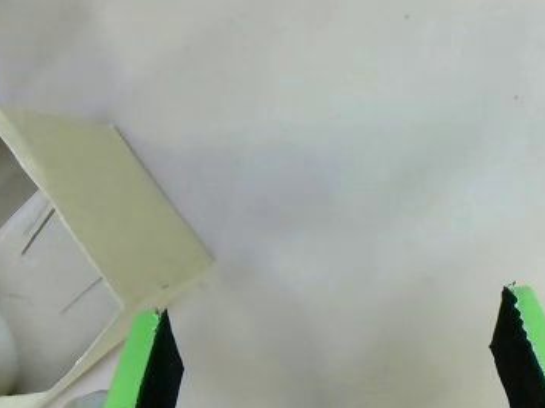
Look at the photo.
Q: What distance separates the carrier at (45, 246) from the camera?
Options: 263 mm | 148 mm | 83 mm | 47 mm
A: 263 mm
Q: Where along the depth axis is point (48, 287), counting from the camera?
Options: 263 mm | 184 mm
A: 263 mm
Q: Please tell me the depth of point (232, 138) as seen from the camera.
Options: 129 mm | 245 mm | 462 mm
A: 245 mm
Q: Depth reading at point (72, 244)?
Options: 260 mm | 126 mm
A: 260 mm
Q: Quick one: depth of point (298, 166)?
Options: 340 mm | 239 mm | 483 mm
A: 239 mm
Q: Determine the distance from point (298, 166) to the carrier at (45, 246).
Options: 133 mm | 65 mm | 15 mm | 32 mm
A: 133 mm
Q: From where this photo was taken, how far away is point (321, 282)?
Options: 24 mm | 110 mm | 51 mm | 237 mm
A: 237 mm
